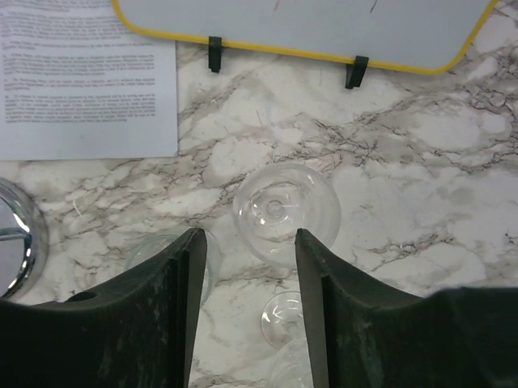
To center on the whiteboard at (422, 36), the arm must translate right.
To line the gripper up with the paper sheet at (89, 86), it needs to move 18 cm left.
The forward offset of the whiteboard from the gripper's fingertips along the tool axis is 23 cm.
Depth-wise, along the approach, the paper sheet lies in front of the fingers by 23 cm.
